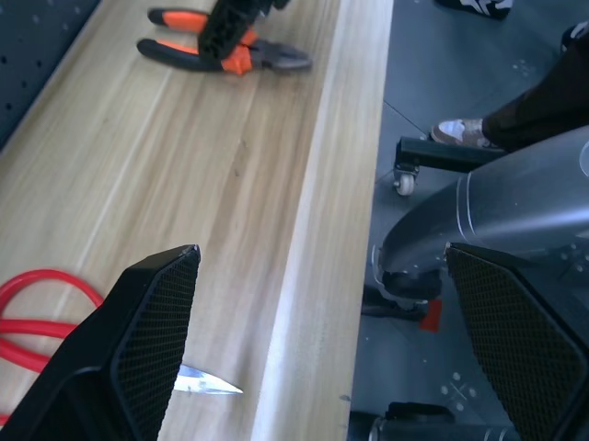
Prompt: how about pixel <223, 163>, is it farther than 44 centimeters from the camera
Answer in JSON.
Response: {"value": false}

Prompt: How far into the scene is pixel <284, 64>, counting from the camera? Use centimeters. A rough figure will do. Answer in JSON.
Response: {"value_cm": 32}

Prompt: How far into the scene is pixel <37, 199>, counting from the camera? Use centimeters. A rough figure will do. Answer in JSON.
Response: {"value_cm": 26}

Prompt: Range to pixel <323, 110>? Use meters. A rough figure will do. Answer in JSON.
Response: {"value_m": 0.31}

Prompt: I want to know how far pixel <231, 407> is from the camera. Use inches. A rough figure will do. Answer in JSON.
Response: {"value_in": 8}

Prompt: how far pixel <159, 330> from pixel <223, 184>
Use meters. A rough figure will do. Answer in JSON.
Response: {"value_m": 0.21}

